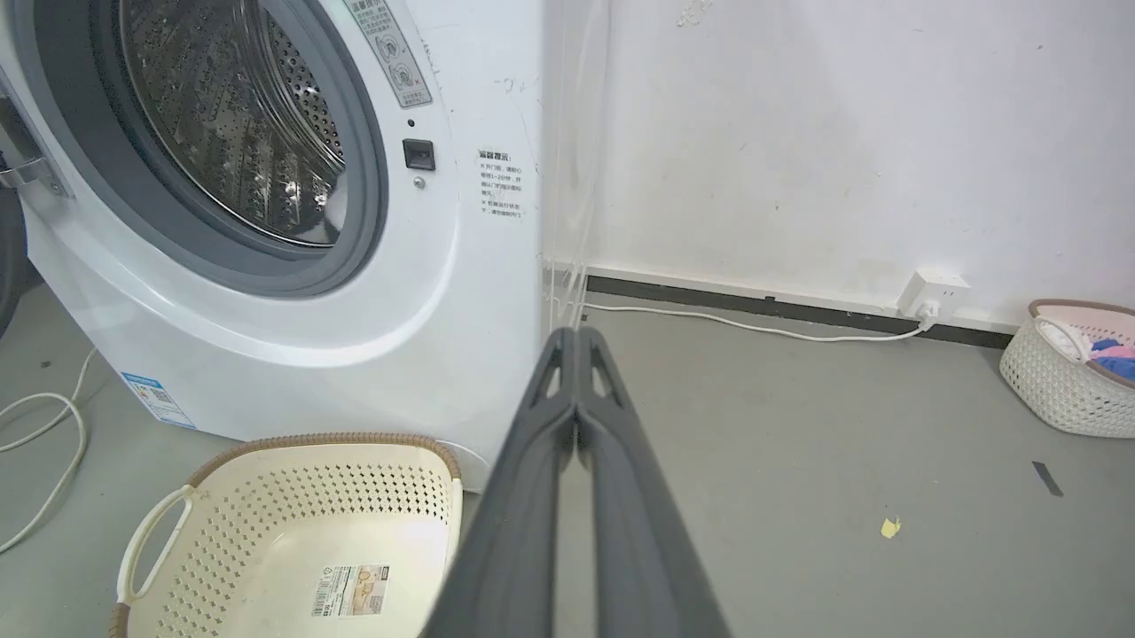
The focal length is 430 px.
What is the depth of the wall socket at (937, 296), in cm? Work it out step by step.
True span ~ 11.1 cm
Endpoints: (904, 289), (963, 302)
Span in the image = sqrt((963 - 904)**2 + (302 - 289)**2) = 60 px
Distance from the camera = focal length * true span / span in the image = 430 * 11.1 / 60 = 79.5 cm
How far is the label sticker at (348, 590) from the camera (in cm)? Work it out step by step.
True span ~ 8.3 cm
Endpoints: (316, 590), (385, 590)
Span in the image = 385 - 316 = 69 px
Distance from the camera = focal length * true span / span in the image = 430 * 8.3 / 69 = 51.7 cm
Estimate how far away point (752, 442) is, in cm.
70.3
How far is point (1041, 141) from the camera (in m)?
0.667
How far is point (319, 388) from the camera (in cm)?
49.8
